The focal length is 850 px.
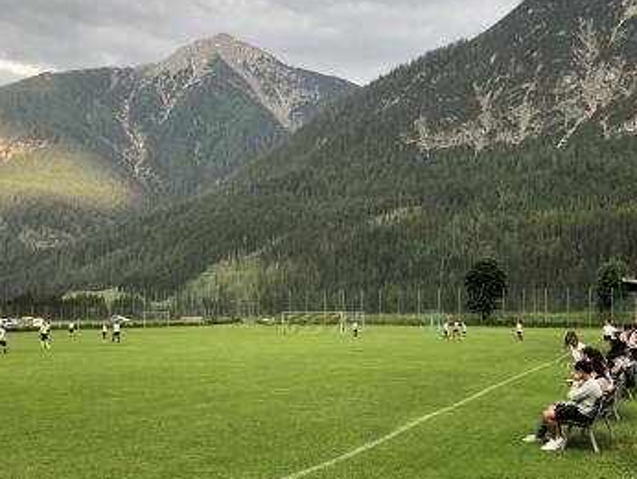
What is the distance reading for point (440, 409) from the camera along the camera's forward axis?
2042cm

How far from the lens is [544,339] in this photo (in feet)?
224

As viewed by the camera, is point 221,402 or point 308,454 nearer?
point 308,454

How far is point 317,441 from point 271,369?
18.9 metres

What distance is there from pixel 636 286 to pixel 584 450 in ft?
70.6

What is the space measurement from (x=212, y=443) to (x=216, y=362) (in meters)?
23.8

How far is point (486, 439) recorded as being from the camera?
15.9 m

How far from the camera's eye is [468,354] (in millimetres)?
45245

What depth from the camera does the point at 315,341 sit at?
217 feet

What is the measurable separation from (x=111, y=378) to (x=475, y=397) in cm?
1322

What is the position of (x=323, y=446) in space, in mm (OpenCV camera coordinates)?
(79, 3646, 14793)

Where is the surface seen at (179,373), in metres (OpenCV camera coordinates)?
(-5.29, 5.09, 31.94)

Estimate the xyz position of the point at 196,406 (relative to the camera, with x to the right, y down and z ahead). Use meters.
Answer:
(-3.06, 4.18, 20.99)

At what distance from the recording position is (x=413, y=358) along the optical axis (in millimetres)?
41733

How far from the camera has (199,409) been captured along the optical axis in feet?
66.3

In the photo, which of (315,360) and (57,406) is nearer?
(57,406)

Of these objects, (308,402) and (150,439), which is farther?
(308,402)

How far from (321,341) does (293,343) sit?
408 centimetres

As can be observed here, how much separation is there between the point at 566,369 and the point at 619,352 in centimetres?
858

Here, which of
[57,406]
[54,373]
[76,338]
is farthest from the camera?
[76,338]

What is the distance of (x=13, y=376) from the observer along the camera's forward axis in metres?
30.6

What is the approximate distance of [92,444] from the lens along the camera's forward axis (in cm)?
1491

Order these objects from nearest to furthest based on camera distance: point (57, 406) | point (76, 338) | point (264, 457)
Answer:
point (264, 457) < point (57, 406) < point (76, 338)
